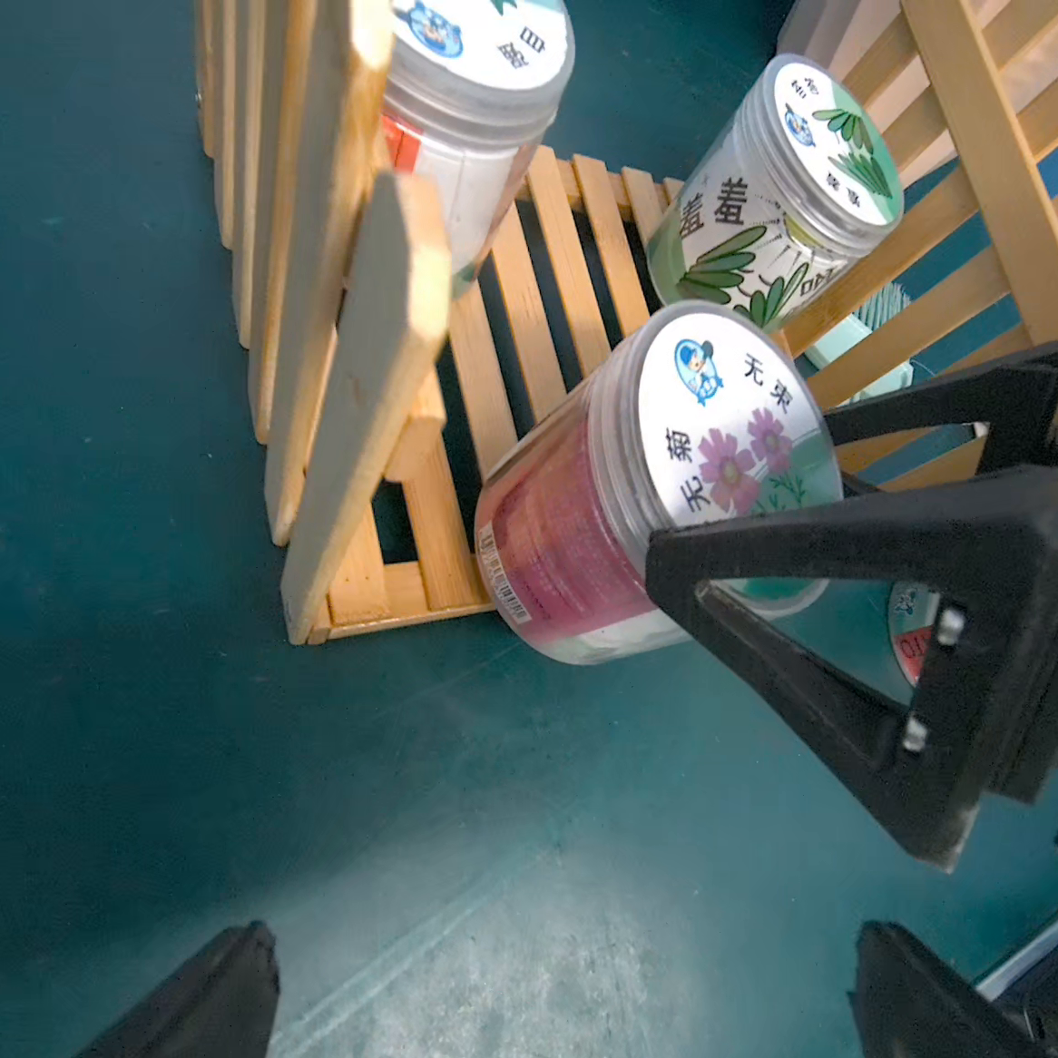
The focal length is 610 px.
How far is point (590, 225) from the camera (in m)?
0.313
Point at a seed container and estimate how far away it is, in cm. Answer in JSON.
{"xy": [647, 480], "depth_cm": 14.3}
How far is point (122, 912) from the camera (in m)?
0.170
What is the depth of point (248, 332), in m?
0.212
